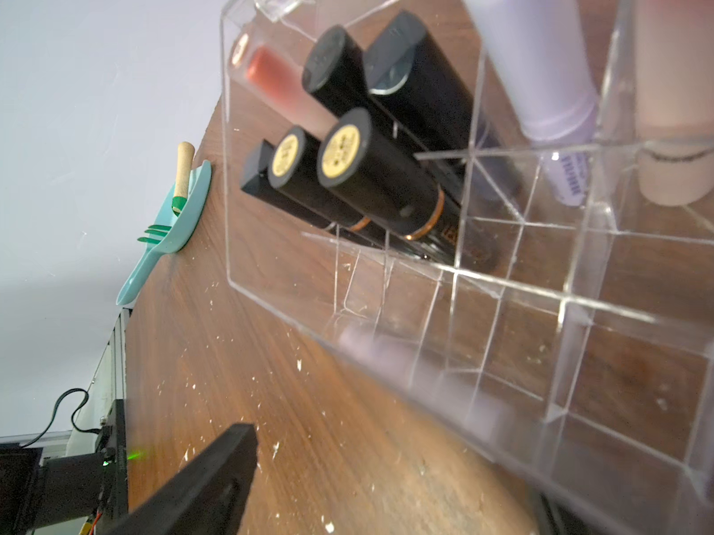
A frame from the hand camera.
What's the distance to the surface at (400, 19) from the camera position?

Around 3.0 in.

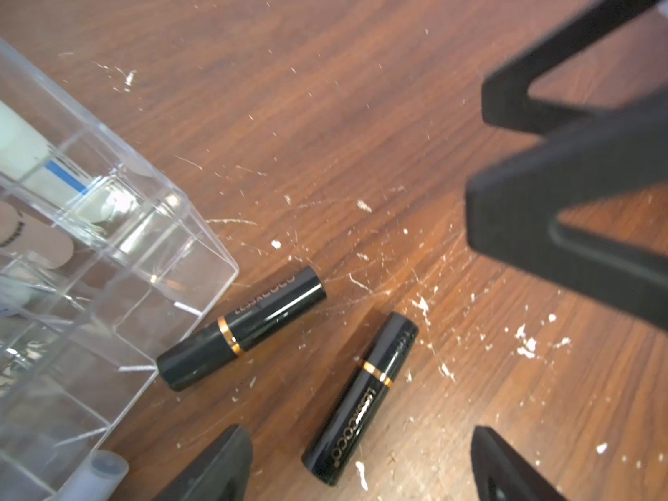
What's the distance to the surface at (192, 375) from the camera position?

Around 5.0 in.

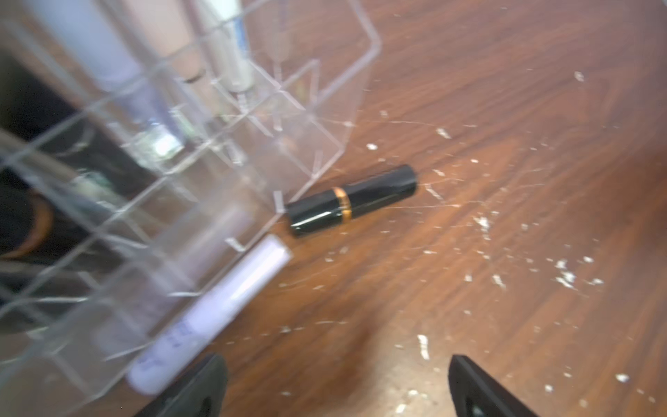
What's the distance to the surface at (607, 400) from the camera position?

Around 6.0 in.

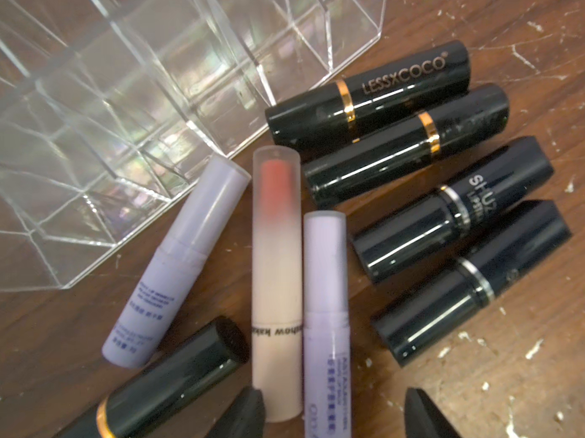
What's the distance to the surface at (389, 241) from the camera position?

Around 4.0 in.

